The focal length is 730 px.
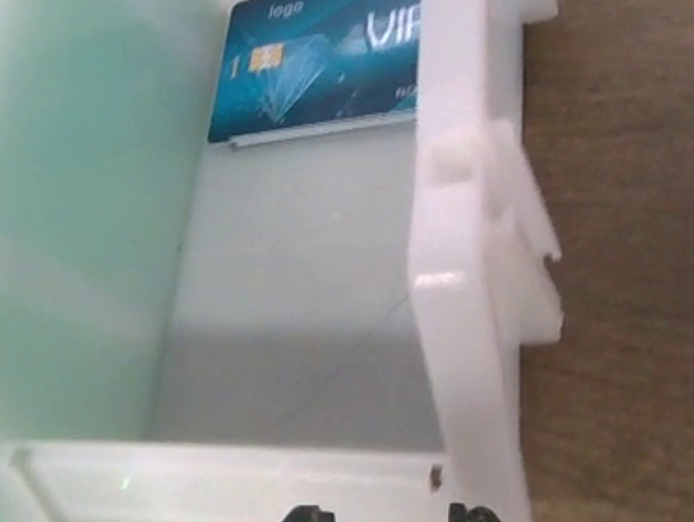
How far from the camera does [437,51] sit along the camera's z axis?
0.11m

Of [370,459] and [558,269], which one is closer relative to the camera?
[370,459]

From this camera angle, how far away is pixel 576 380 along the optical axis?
0.527ft

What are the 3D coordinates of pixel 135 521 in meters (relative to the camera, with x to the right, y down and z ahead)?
(-0.044, 0.054, 0.152)

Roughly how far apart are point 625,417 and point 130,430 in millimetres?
124

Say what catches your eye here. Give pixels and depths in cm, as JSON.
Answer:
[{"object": "blue VIP card", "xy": [329, 70], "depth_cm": 21.4}]

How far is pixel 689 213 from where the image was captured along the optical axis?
0.16 metres

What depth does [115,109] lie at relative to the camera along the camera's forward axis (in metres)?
0.19

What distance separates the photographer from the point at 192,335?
206 mm

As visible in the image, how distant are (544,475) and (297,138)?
118 millimetres

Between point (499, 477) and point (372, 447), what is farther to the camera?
point (372, 447)

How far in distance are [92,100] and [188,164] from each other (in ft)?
0.12

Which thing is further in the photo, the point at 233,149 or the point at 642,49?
the point at 233,149

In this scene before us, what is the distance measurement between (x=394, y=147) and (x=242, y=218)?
0.160 feet

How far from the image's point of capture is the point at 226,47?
0.23 m

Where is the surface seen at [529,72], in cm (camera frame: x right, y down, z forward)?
(4.9, -5.1, 19.7)

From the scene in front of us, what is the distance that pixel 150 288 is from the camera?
8.03 inches

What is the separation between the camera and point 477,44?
4.28 inches
